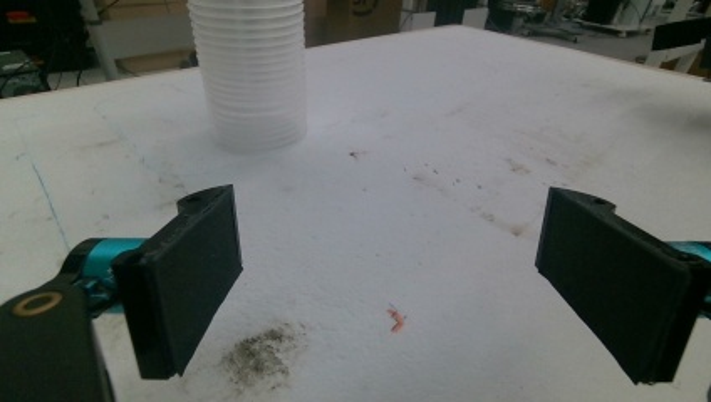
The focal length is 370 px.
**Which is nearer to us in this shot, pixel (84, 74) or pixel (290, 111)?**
Pixel (290, 111)

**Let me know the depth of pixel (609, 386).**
13.3 cm

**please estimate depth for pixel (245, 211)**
20.3 cm

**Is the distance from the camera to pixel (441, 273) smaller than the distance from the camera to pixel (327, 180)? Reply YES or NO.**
YES

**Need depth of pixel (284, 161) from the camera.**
24.8 cm

